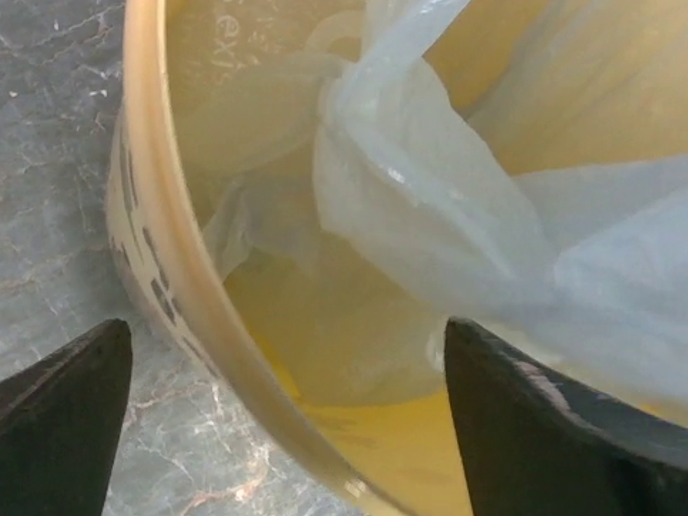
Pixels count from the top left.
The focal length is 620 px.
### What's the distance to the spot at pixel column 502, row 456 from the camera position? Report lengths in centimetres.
11.2 centimeters

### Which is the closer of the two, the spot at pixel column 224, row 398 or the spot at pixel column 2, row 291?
the spot at pixel column 2, row 291

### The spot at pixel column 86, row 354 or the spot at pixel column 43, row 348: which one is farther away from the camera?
the spot at pixel column 43, row 348

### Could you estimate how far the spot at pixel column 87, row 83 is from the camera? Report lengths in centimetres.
33.0 centimeters

